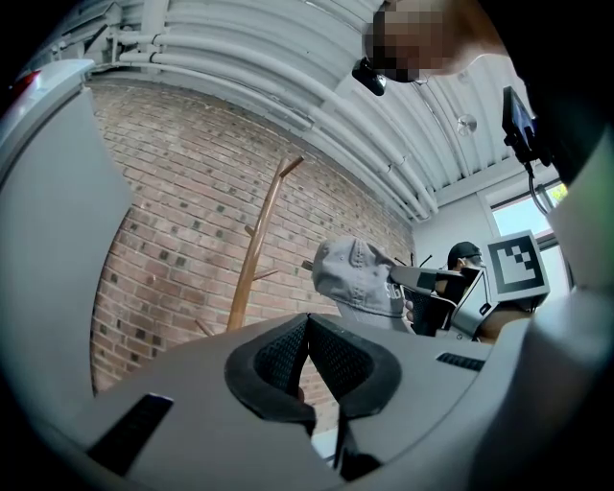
**Question:** Which has the larger distance to the camera, the stand located at <255, 245> or the cap located at <350, 278>? Reply in plain English.
**Answer:** The stand, by depth.

**Question:** What is the distance between the cap located at <350, 278> and the point at <389, 268>, measured point to point in inches? Reply in plain English.
**Answer:** roughly 2.8 inches

**Question:** I need to know which of the point at <309, 291> and the point at <389, 268> is farther from the camera. Reply in plain English.
**Answer:** The point at <309, 291> lies farther out.

**Question:** is the point at <312, 246> closer than 10 inches to the camera
**Answer:** Nope.

**Question:** From where this photo was taken, how far away is the point at <213, 165> in inches? Reply in plain English.
**Answer:** It's about 25.8 inches away.

**Question:** From the camera, how far is the point at <301, 336> in inches? Reply in plain English.
**Answer:** Maybe 3.7 inches.

**Question:** From the camera, how far is the point at <338, 120> in inches? Reply in plain English.
**Answer:** 41.7 inches or so.

